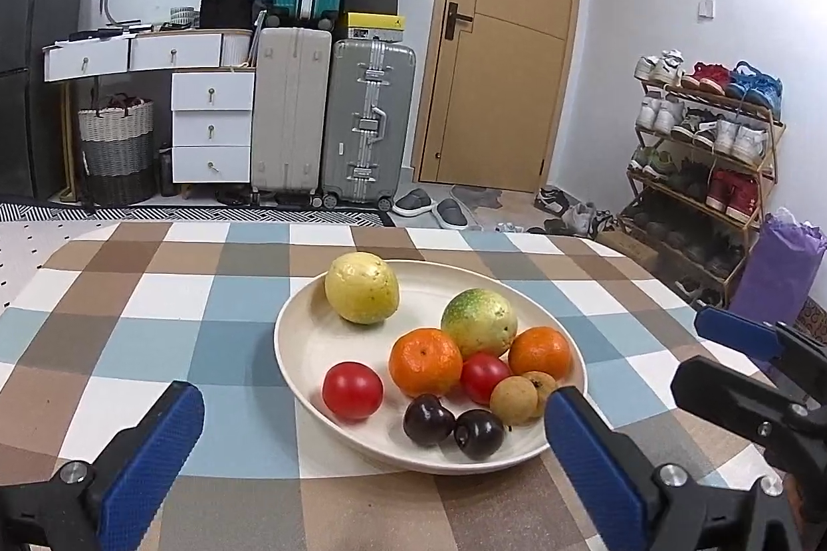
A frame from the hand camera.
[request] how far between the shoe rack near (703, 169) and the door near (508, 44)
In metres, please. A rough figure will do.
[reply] Looks like 1.30 metres.
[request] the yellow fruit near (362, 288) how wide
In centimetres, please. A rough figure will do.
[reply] Approximately 5 centimetres.
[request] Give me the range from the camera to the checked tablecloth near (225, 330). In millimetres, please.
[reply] Its depth is about 269 millimetres.
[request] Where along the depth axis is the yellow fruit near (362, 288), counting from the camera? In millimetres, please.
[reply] Roughly 264 millimetres.
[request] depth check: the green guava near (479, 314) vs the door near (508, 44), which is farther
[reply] That would be the door.
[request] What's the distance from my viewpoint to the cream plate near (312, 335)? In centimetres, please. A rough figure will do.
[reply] Approximately 27 centimetres.
